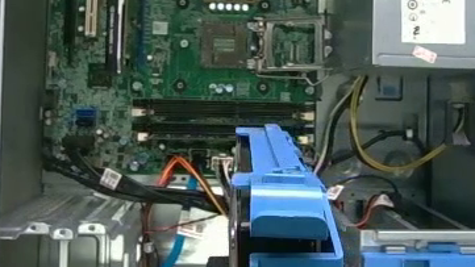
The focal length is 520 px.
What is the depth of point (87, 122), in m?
0.46
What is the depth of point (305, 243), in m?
0.12
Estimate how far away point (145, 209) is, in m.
0.42
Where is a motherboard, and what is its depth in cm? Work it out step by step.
Pixel: (186, 33)
Edges: (47, 34), (326, 49)
Span in pixels = sqrt((326 - 47)^2 + (49 - 34)^2) = 279 px
True span: about 24.9 cm
Depth = focal length * true span / span in pixels = 520 * 24.9 / 279 = 46.4 cm
